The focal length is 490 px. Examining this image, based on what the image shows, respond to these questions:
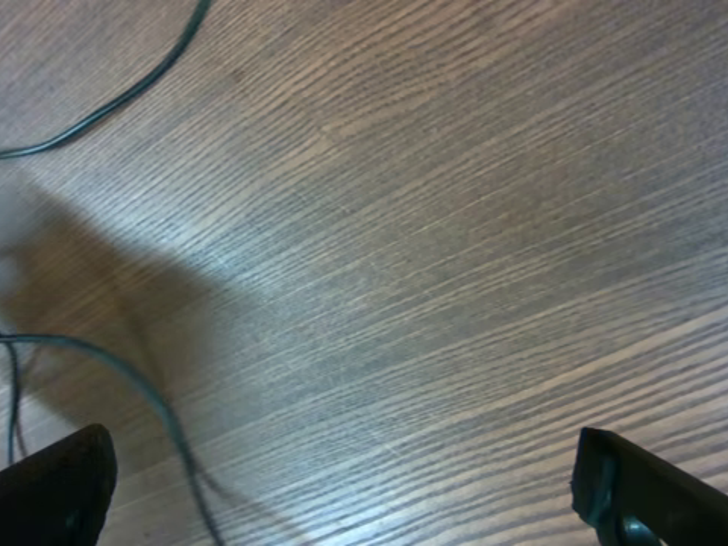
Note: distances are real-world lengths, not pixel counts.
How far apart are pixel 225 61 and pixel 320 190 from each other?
0.224 feet

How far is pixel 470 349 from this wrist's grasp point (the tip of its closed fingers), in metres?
0.12

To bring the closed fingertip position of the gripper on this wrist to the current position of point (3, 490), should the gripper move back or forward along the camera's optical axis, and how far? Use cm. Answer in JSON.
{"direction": "back", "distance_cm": 3.0}

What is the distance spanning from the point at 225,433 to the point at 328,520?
64 millimetres

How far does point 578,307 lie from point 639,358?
29 millimetres

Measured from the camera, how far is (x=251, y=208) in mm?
214

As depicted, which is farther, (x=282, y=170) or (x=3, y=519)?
(x=282, y=170)

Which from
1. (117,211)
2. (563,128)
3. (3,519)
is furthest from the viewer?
(117,211)

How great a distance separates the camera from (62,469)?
7.6cm

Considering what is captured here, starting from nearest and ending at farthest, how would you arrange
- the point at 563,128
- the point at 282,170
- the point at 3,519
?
the point at 3,519
the point at 563,128
the point at 282,170

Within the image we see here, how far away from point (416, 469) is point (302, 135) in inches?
5.98

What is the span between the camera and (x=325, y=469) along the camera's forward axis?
0.23m

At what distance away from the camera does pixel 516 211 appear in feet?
0.62

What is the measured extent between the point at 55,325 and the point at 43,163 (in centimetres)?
8.3

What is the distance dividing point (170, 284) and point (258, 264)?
0.05 meters

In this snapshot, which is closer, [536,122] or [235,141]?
[536,122]

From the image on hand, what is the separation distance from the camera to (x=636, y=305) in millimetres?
184

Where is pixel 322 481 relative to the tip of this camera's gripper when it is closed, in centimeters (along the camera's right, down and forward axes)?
(-1.7, 6.3, 13.4)

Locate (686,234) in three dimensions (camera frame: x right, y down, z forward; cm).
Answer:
(11.5, -1.4, 17.7)

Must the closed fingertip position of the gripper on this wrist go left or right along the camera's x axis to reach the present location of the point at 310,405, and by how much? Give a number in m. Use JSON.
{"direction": "left", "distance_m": 0.022}

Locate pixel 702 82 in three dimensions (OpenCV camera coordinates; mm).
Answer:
(115, -64, 168)

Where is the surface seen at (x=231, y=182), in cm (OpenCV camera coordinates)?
(-5.8, -4.0, 21.4)

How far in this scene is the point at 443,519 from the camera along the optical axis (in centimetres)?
21.8

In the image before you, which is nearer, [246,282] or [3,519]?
[3,519]

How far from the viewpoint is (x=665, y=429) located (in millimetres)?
190

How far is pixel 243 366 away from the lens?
0.23 meters

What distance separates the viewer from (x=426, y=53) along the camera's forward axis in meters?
0.19
